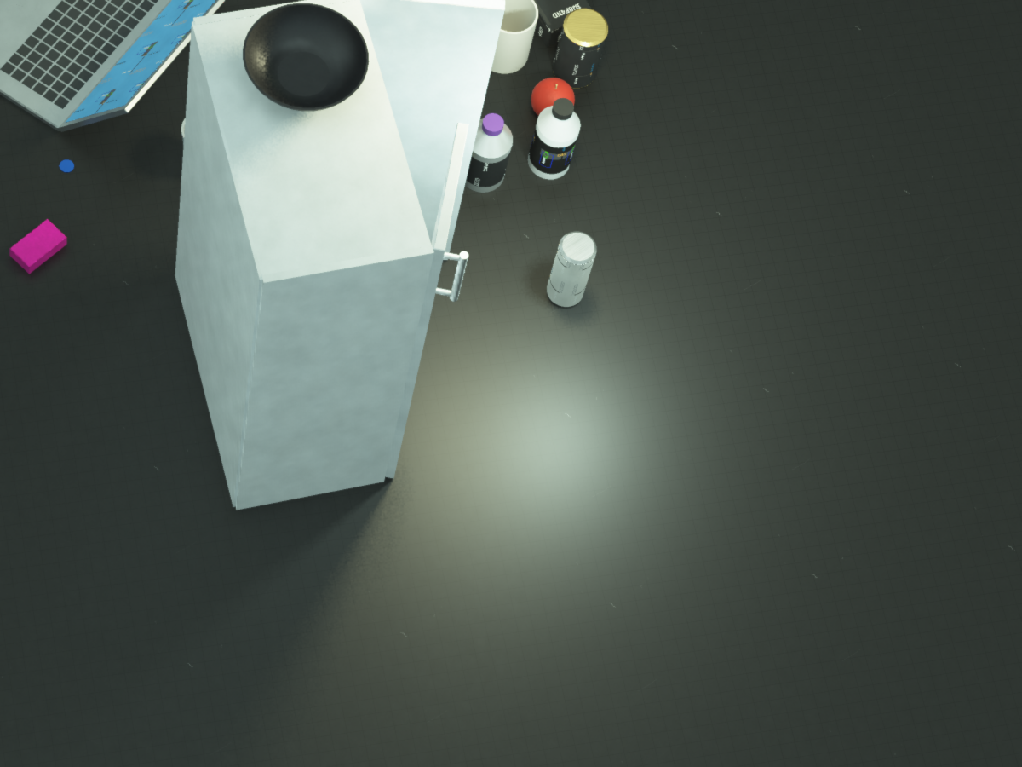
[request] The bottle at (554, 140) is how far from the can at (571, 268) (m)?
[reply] 0.21
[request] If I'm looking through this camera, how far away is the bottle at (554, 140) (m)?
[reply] 4.36
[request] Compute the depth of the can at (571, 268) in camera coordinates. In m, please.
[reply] 4.26
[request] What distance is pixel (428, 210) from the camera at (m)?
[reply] 4.24
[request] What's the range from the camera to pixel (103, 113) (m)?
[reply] 4.27
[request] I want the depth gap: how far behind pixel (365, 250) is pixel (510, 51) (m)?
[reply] 0.85
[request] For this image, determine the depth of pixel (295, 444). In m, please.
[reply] 4.01
